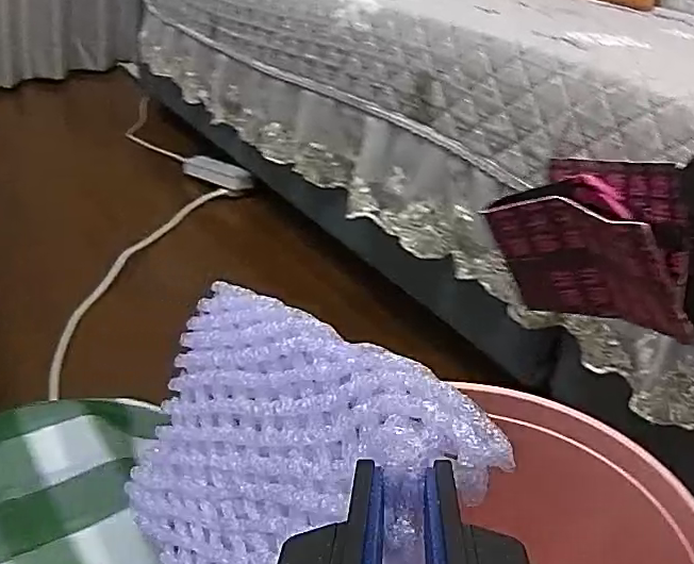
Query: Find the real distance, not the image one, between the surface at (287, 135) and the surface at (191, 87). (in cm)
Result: The direct distance between the surface at (287, 135) and the surface at (191, 87) works out to 40.0 cm.
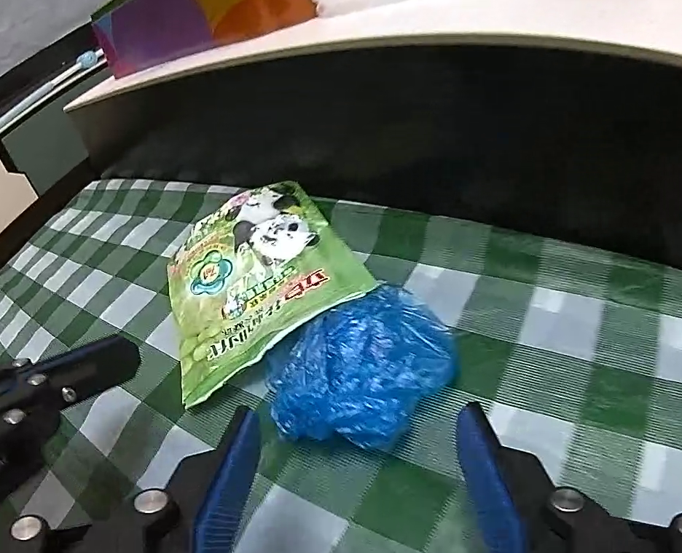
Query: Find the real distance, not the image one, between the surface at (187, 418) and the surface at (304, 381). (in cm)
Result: The direct distance between the surface at (187, 418) and the surface at (304, 381) works out to 6.5 cm.
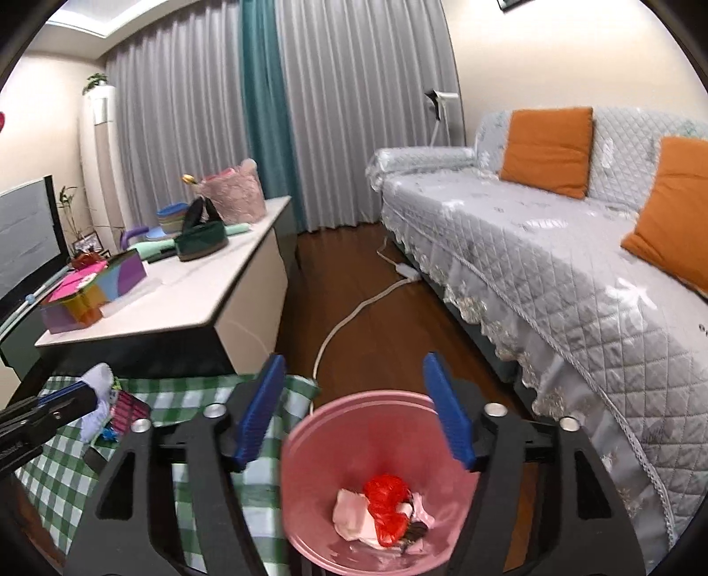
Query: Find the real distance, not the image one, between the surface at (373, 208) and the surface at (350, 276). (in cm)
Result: The direct distance between the surface at (373, 208) and the surface at (350, 276) works out to 102.4 cm.
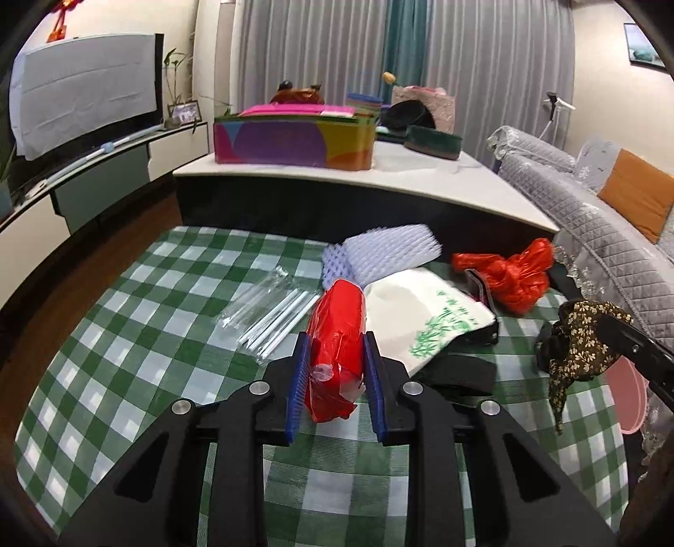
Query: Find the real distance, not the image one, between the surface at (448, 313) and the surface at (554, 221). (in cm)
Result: The direct distance between the surface at (448, 313) and the surface at (554, 221) works out to 107.1 cm.
